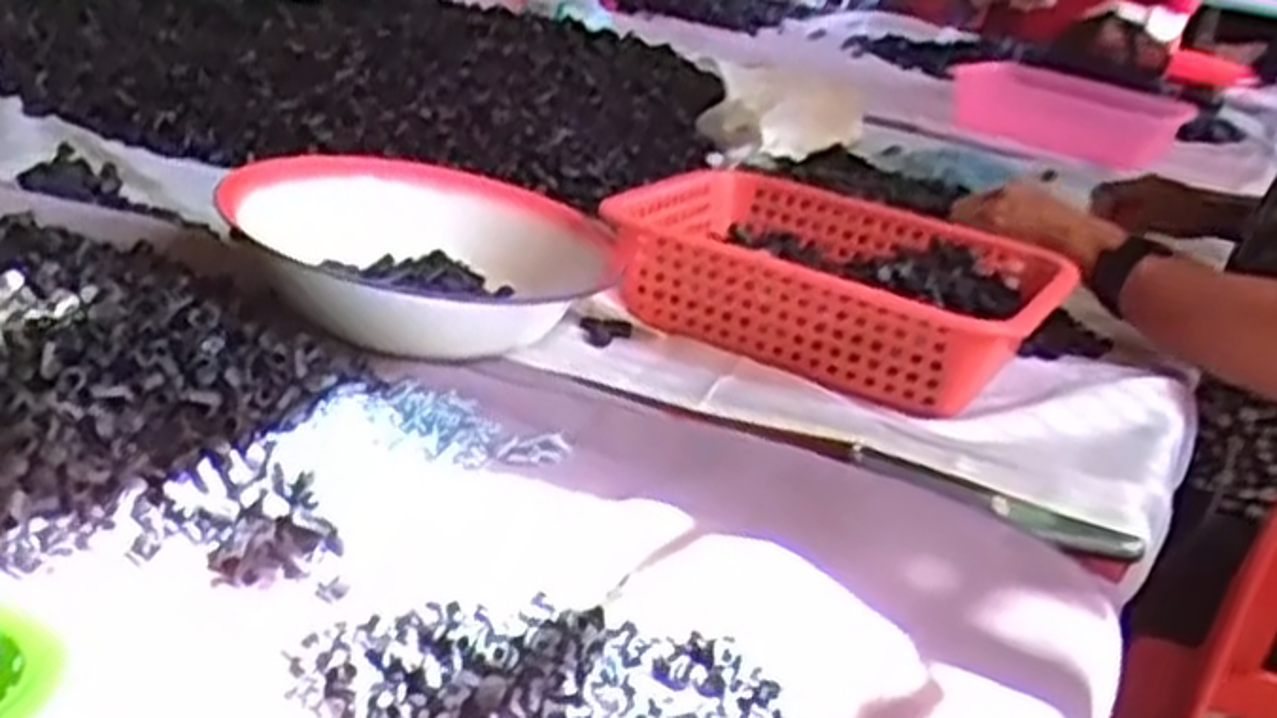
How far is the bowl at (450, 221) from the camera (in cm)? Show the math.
Endpoints: (214, 203), (615, 284)
True span: about 27.0 cm
Apparent span = sqrt((615 - 214)^2 + (284 - 203)^2) = 409 px
Focal length: about 1340 px
Depth = focal length * true span / apparent span = 1340 * 27.0 / 409 = 88.5 cm
